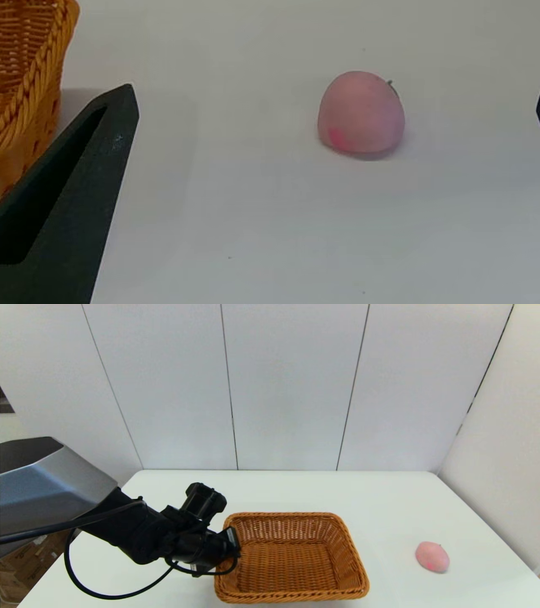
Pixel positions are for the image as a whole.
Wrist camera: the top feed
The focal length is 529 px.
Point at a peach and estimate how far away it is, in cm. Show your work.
Location: (360, 113)
Endpoints: (319, 107), (405, 123)
Apparent size = √((405 - 319)² + (123 - 107)²) = 87 px
Physical size ≈ 6.5 cm
Depth = focal length × physical size / apparent size = 529 × 6.5 / 87 = 39.5 cm
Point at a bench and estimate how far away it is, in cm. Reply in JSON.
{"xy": [271, 281], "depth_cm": 32.4}
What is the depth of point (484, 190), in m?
0.369
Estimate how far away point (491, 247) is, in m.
0.333
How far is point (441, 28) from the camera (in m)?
0.531
